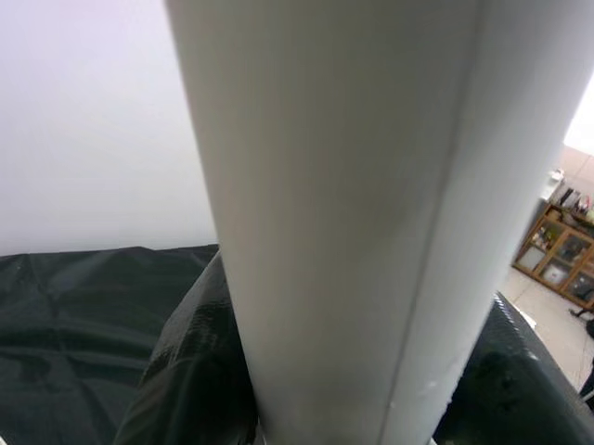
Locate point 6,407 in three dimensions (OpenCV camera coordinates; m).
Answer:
(-0.236, 0.150, 0.299)

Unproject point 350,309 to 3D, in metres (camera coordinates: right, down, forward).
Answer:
(0.007, 0.013, 0.056)

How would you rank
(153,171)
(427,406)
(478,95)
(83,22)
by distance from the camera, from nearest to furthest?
(478,95)
(427,406)
(83,22)
(153,171)

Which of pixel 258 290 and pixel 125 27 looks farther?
pixel 125 27

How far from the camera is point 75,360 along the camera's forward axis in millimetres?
356

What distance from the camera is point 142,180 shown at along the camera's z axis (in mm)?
513

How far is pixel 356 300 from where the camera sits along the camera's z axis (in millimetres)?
55

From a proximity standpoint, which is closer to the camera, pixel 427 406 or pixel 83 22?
pixel 427 406

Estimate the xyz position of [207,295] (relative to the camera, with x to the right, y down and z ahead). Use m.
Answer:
(-0.017, 0.014, 0.068)

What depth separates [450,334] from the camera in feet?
0.199

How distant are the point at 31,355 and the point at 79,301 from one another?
0.087 m

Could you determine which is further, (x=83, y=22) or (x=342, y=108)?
(x=83, y=22)

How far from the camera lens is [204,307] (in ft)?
0.213

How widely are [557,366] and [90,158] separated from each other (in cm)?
50.1

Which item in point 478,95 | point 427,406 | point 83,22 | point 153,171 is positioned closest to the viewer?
point 478,95

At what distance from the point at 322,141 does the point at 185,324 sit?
0.039 meters

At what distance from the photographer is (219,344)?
60 millimetres

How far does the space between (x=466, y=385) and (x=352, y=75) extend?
55 millimetres

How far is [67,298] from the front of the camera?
0.420 m

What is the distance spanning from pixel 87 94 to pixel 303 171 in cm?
46.0

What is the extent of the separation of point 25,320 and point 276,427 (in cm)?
41.6

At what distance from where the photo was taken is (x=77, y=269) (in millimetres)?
469

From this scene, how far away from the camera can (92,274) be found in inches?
18.55
